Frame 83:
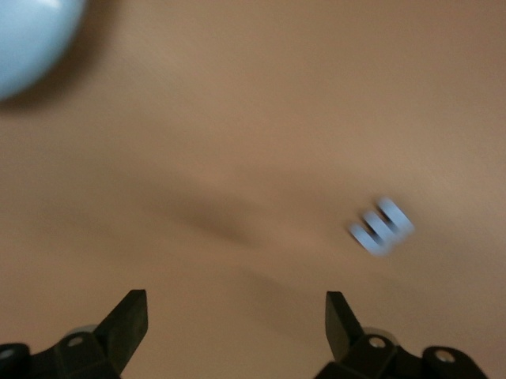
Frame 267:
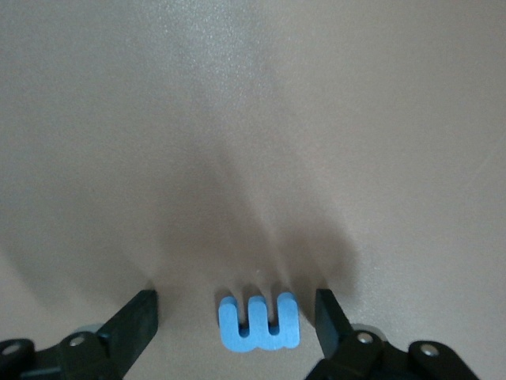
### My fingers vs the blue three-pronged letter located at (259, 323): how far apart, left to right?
1.2 cm right

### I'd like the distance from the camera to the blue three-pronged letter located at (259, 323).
about 13.9 cm

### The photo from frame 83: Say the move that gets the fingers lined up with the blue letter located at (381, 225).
10.1 cm right / 3.4 cm up

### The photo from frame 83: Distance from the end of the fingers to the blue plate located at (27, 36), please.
about 22.1 cm

